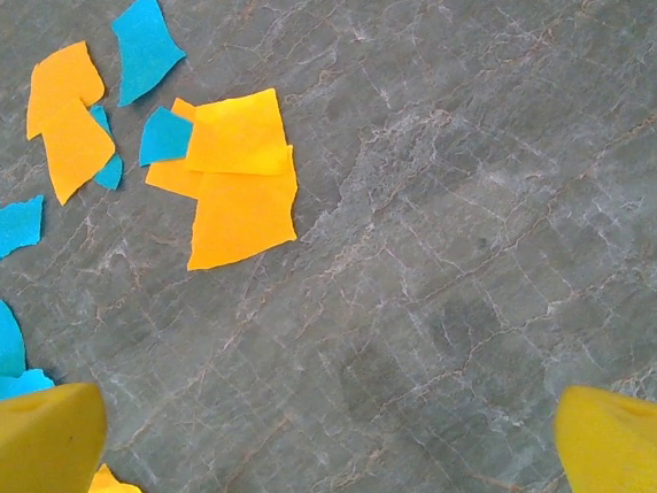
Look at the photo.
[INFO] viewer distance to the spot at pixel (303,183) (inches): 9.3
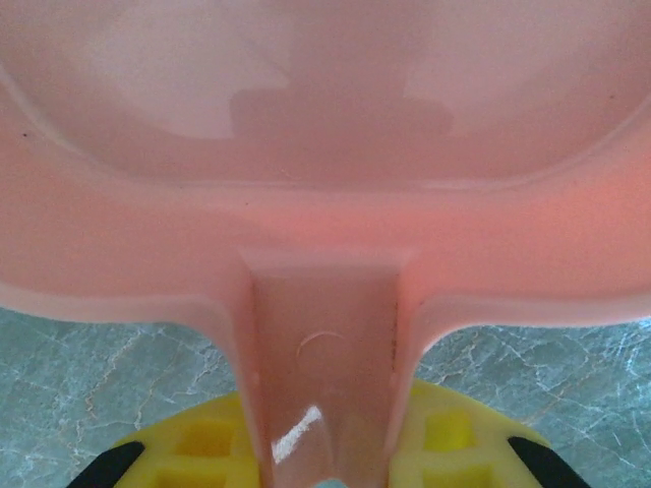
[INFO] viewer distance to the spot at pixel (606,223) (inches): 2.5
